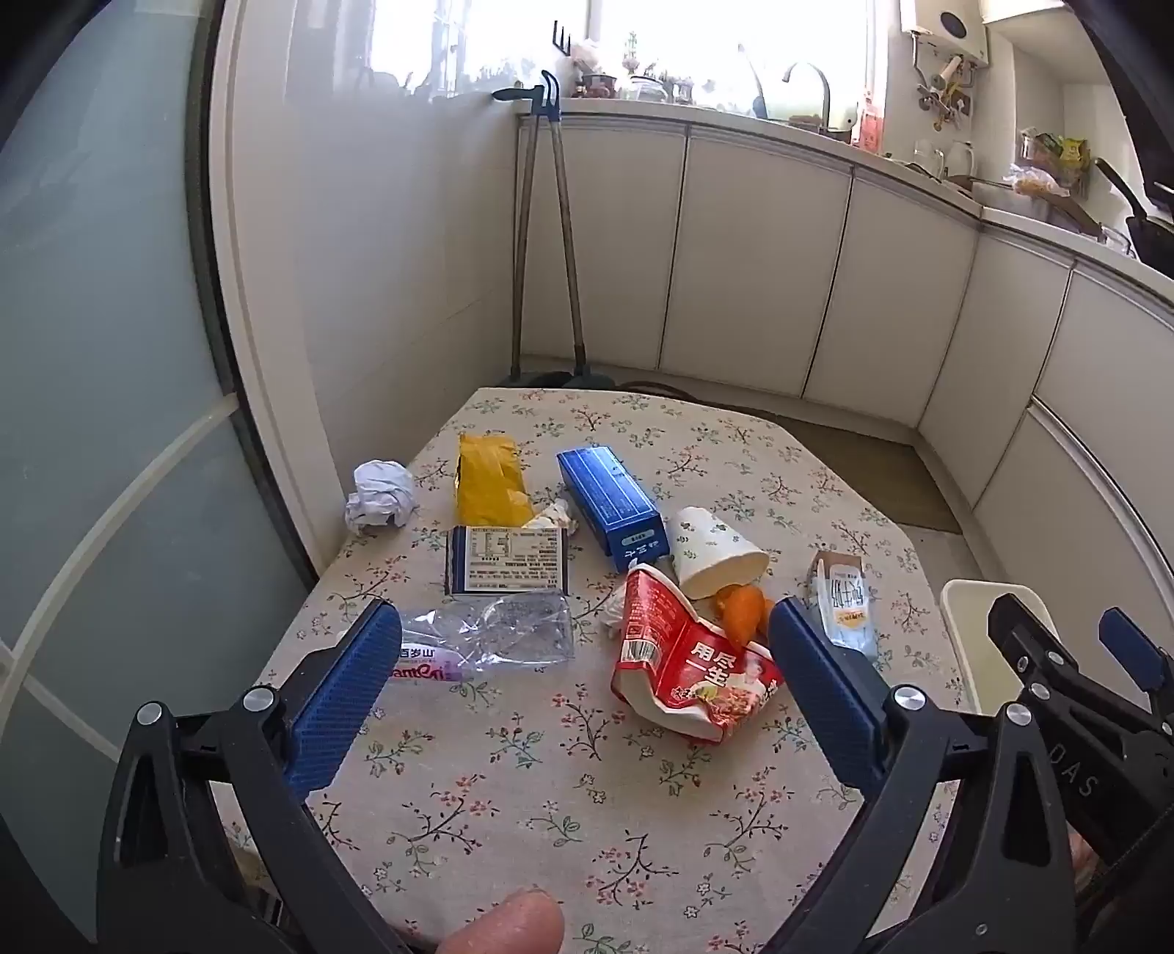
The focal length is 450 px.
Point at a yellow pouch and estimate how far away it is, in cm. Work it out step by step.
Location: (491, 492)
Endpoints: (456, 479), (522, 481)
Apparent span = √((522 - 456)² + (481 - 479)²) = 66 px
Actual span ≈ 6.6 cm
Depth = focal length × actual span / apparent span = 450 × 6.6 / 66 = 45.0 cm
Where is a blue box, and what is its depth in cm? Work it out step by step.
Location: (625, 521)
Endpoints: (586, 520), (640, 487)
Apparent span = √((640 - 586)² + (520 - 487)²) = 63 px
Actual span ≈ 6.0 cm
Depth = focal length × actual span / apparent span = 450 × 6.0 / 63 = 42.9 cm
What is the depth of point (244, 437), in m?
0.281
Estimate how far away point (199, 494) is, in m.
0.248
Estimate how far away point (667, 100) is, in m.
1.027
